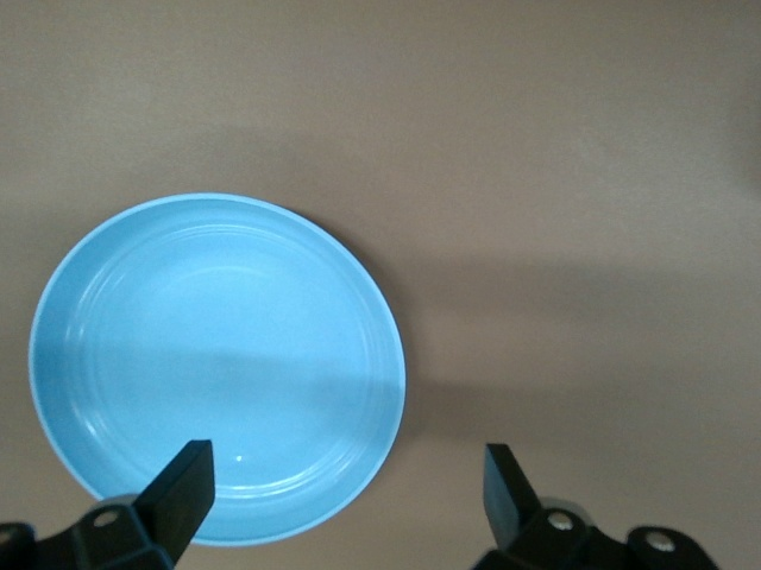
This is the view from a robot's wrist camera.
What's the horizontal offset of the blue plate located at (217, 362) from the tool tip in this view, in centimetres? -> 8.3 cm left, roughly.
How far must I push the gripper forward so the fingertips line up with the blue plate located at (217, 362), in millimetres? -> That'd be 100 mm.
